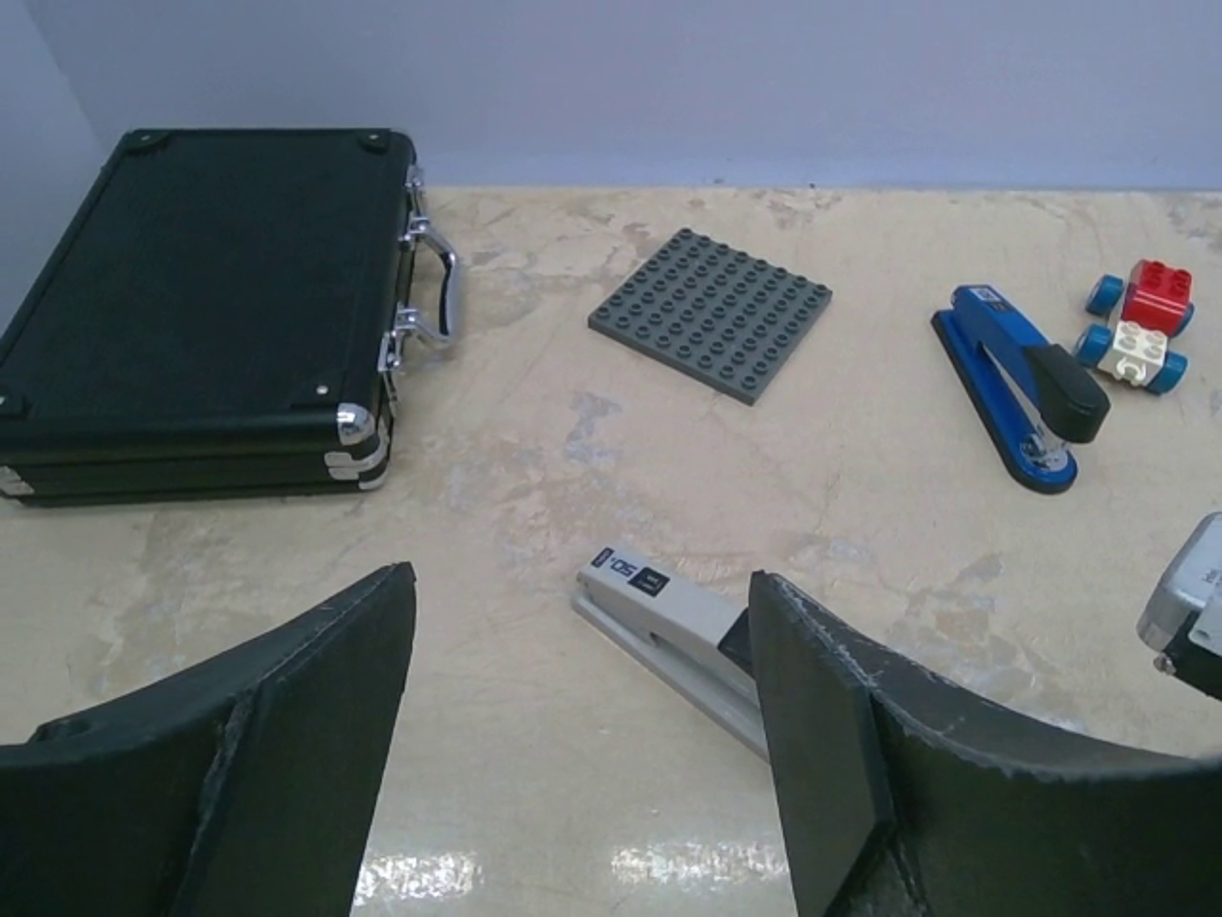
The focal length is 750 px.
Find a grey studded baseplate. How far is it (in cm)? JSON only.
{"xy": [711, 310], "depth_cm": 51.5}
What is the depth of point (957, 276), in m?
0.565
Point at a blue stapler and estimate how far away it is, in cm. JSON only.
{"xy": [1037, 402], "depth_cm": 42.7}
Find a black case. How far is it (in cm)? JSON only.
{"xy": [201, 344], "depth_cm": 40.1}
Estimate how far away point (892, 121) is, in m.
0.616
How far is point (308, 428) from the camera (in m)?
0.374
